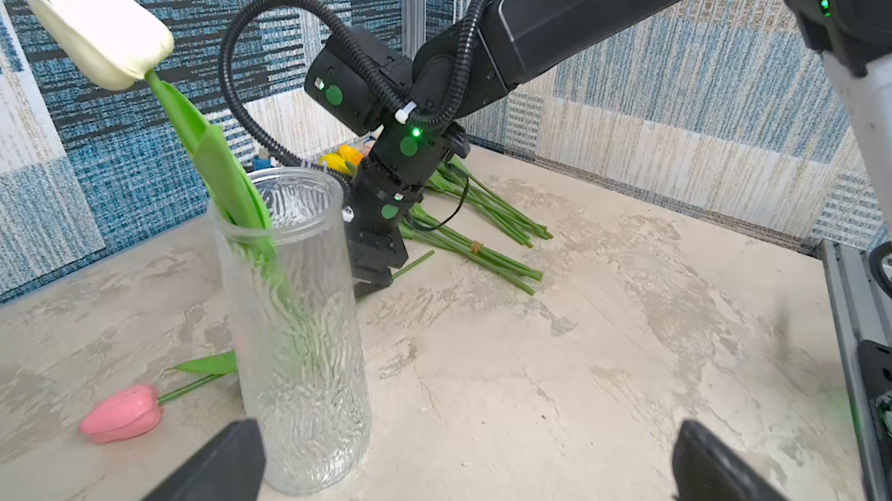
Which direction, right or left, do you sweep the white tulip at 115,41 to get it farther from the gripper, as the camera sees it?
(A) left (B) right
Answer: A
Suppose a leash fixed at the camera lets a toy go as far as the pink tulip at 127,412 at most. Could the toy get to the white tulip at 115,41?
(A) yes (B) no
Answer: A
Which half of the photo, right or left, would you crop off to keep the white tulip at 115,41?
(A) left (B) right
Answer: B
